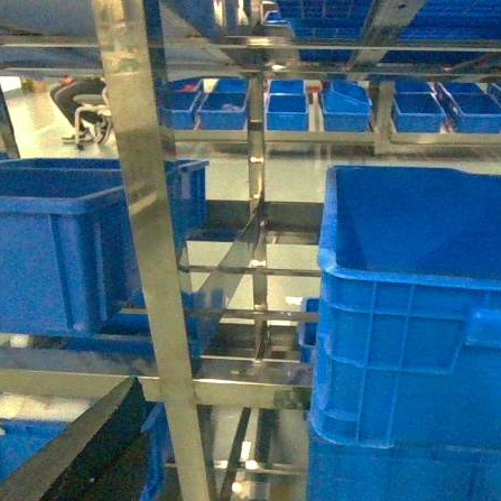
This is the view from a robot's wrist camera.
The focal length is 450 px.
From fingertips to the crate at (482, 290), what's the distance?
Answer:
25 centimeters
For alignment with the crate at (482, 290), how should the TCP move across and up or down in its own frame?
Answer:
right 12 centimeters, then down 9 centimeters
